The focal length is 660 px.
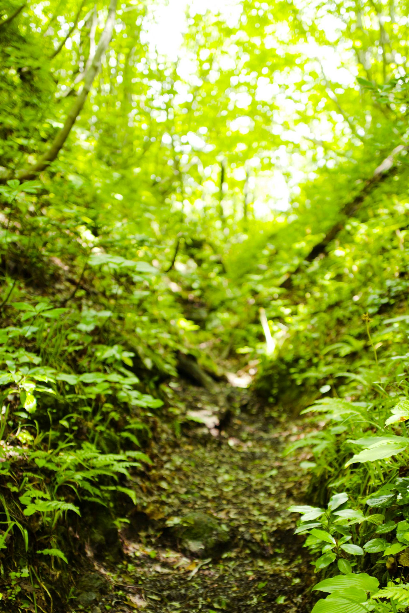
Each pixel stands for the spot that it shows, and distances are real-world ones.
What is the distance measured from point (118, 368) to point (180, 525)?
148 cm

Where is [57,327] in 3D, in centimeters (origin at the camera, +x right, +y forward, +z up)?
(-123, 560, -20)

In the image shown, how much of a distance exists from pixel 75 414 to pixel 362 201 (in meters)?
6.01

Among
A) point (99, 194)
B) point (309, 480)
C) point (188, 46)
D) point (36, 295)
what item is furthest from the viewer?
point (188, 46)

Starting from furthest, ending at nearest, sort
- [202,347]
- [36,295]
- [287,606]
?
1. [202,347]
2. [36,295]
3. [287,606]

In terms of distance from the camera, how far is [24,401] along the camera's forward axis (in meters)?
4.39

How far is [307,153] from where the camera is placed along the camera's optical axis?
40.6 ft

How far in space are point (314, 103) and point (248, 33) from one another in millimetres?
2145

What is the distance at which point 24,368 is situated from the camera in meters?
4.72

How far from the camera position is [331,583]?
269 cm

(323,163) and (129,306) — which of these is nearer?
(129,306)

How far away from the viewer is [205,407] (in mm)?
7796

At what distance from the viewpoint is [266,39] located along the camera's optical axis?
36.5ft

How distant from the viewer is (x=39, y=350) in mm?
5297

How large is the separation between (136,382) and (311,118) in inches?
235

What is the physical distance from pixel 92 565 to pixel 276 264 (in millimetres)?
7327

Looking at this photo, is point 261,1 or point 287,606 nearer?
point 287,606

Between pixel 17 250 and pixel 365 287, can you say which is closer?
pixel 17 250

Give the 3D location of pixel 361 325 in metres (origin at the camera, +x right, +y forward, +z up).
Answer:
(1.76, 7.39, -0.23)

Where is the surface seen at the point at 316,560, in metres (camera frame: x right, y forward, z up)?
(0.71, 3.94, -1.61)

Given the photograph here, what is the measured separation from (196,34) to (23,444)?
10664 millimetres

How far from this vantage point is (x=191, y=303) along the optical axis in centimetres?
1124

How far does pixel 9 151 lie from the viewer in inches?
261
